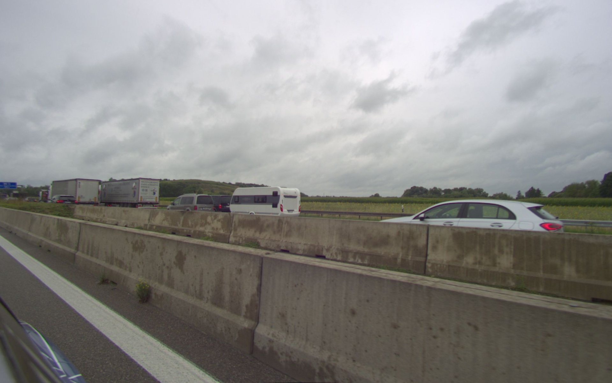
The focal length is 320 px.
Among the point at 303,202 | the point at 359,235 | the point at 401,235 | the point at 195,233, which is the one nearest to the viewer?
the point at 401,235

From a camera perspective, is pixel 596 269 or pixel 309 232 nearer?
pixel 596 269

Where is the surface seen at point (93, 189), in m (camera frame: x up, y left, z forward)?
(0.17, 26.64, 40.78)

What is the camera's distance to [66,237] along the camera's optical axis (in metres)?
7.45

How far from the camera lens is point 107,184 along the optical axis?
45.5 m

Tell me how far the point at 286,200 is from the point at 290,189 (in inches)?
40.9

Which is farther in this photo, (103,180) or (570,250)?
(103,180)

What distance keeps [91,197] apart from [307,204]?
104ft

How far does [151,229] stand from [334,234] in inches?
367

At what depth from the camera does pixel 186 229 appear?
38.0ft

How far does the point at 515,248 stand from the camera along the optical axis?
494 centimetres

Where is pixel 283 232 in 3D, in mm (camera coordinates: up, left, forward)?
(-1065, 460, 8283)

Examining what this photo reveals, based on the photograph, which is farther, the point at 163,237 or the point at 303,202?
the point at 303,202

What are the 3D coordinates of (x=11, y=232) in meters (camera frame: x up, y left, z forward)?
(-1.66, 11.70, 12.87)

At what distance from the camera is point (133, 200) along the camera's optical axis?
128 ft

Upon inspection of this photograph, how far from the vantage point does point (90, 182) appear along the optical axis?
40569mm

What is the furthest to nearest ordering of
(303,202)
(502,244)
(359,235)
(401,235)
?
(303,202) → (359,235) → (401,235) → (502,244)

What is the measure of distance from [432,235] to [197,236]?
306 inches

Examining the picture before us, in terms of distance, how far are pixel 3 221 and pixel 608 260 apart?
21.8 meters

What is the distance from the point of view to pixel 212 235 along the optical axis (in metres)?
10.3

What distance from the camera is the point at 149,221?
1375 centimetres

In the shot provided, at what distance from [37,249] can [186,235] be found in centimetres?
414

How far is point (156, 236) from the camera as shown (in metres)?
12.1
